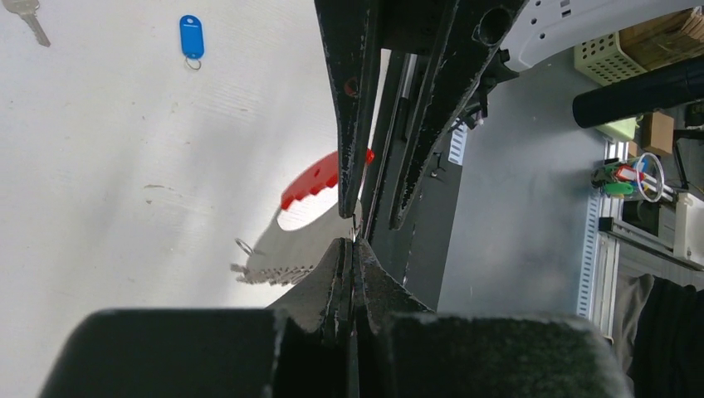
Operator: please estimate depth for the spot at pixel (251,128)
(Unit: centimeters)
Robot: 41.3 cm
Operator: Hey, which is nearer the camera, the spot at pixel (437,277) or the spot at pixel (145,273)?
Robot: The spot at pixel (145,273)
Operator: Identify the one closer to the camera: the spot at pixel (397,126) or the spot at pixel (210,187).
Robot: The spot at pixel (210,187)
